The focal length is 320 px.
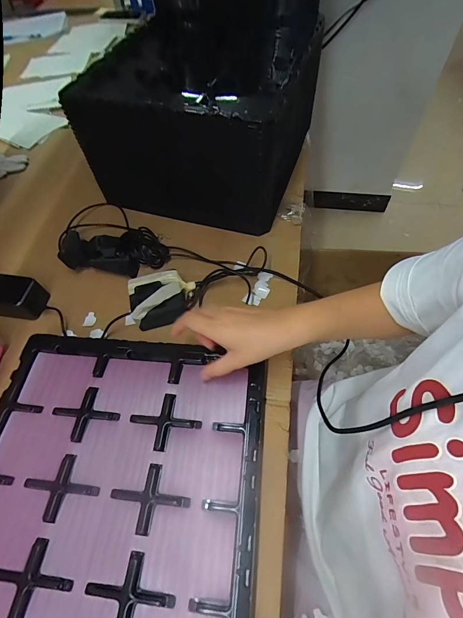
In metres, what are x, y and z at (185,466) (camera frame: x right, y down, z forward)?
(-0.053, 0.183, 0.374)

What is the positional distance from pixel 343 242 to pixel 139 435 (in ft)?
4.68

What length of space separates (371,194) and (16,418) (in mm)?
1566

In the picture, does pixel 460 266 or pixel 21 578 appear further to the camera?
pixel 21 578

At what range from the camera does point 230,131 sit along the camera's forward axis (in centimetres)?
44.5

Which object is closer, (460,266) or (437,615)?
(437,615)

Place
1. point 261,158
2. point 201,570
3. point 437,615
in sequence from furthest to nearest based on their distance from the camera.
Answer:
point 261,158 → point 201,570 → point 437,615

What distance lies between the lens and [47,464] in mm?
384

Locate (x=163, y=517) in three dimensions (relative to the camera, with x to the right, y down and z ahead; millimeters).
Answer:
(-73, 226, 351)

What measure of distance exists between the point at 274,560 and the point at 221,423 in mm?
155

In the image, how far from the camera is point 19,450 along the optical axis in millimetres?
394

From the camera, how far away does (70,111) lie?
0.50m

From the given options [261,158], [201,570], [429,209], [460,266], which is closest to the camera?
[460,266]

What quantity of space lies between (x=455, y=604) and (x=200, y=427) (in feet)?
0.88

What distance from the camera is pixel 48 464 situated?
38.4 cm

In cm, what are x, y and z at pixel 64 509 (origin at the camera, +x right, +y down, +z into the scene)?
(-18.6, 22.3, 36.0)

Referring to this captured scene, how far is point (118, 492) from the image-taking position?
366 millimetres

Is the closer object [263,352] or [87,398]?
[263,352]

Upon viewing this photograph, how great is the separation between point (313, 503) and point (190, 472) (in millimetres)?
212

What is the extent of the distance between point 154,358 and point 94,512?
0.18 meters

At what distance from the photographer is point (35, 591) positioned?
1.055 feet

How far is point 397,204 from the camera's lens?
4.983ft

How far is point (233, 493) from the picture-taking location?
357mm
